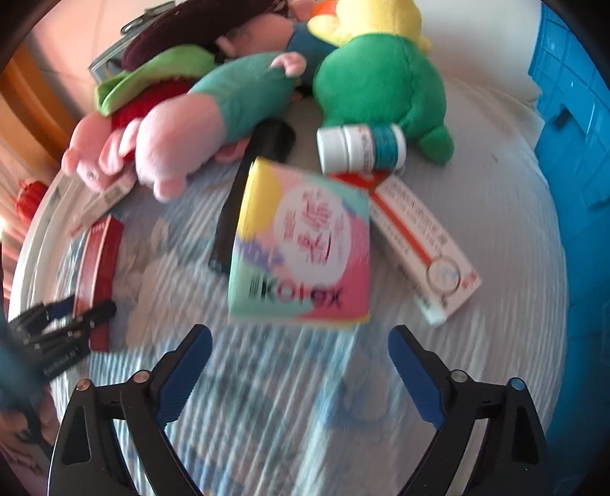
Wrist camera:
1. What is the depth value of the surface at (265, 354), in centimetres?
14.4
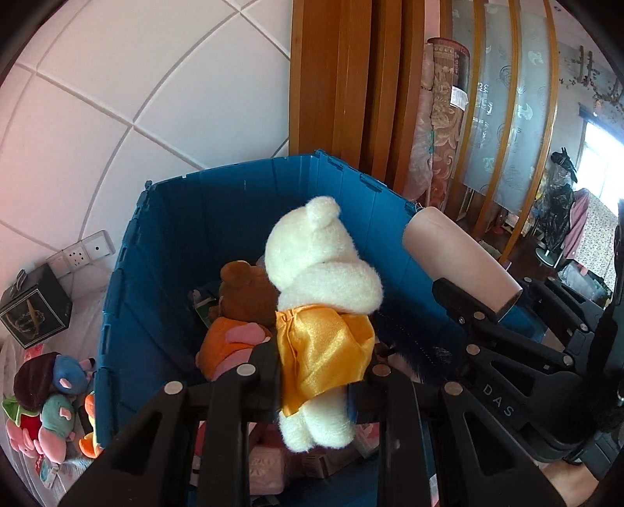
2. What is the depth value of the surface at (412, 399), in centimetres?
6.1
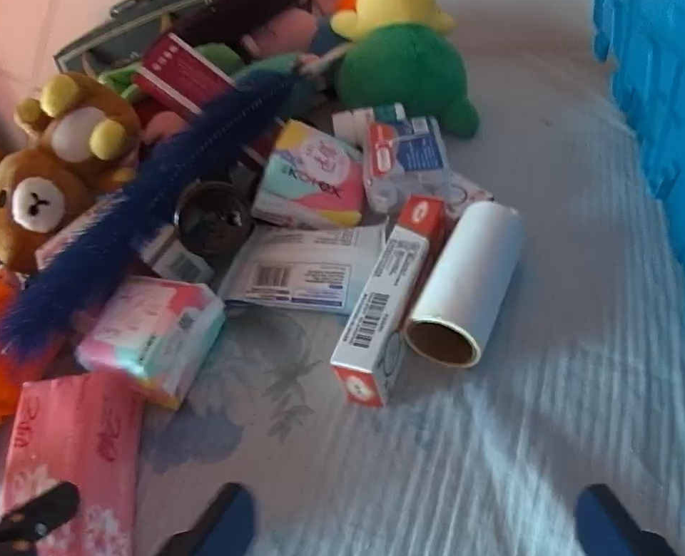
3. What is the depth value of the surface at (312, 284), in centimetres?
26.9
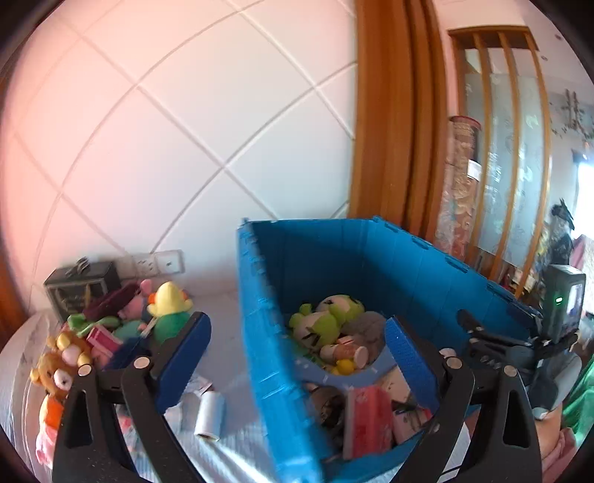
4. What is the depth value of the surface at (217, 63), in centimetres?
47.3
